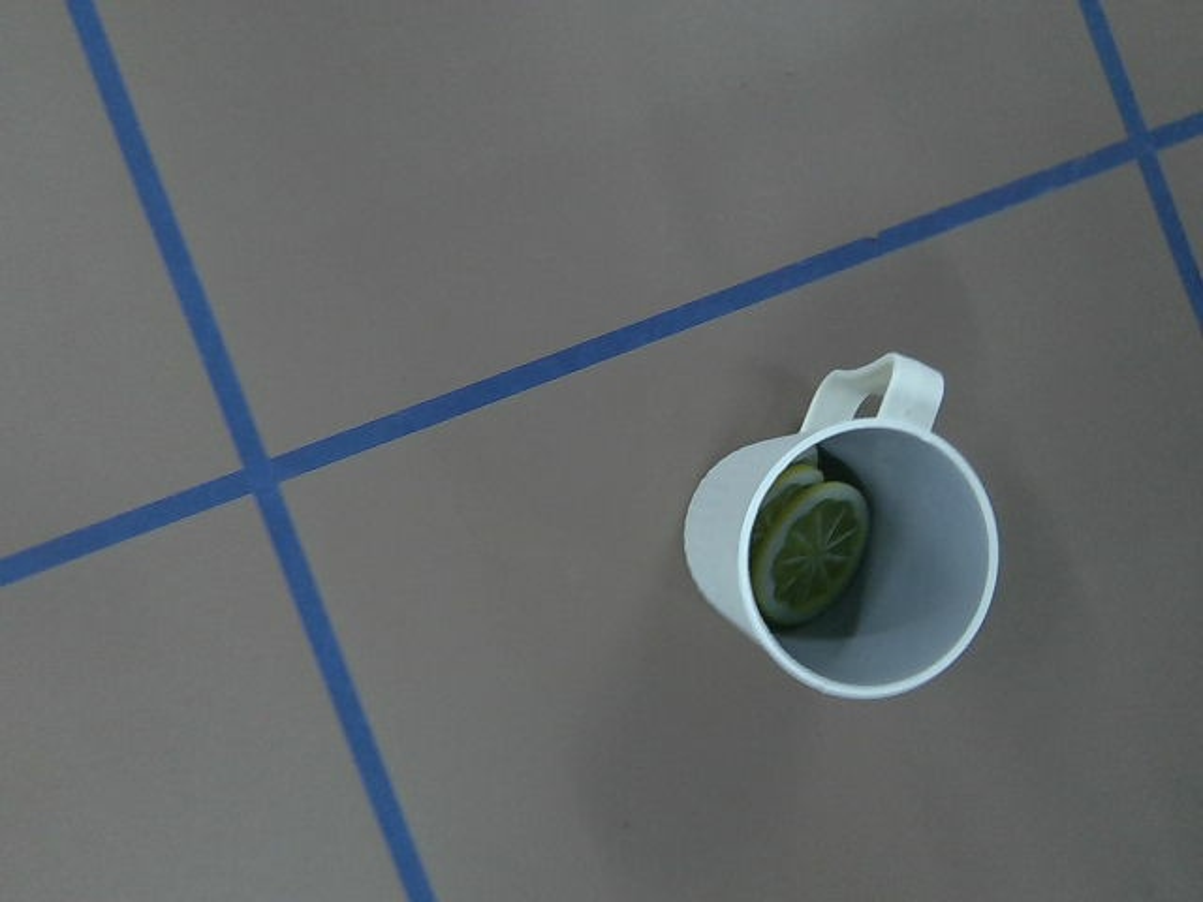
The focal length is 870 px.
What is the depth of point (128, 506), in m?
0.33
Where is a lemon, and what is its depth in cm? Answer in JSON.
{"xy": [809, 555], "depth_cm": 33.8}
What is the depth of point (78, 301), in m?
0.33
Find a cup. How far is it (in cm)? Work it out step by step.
Pixel: (912, 609)
Opposite edges: (746, 634), (963, 460)
Size in pixels = sqrt((963 - 746)**2 + (634 - 460)**2) = 278 px
Actual size ~ 8.9 cm
Depth = focal length * actual size / size in pixels = 870 * 8.9 / 278 = 27.9 cm
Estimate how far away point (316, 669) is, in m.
0.34
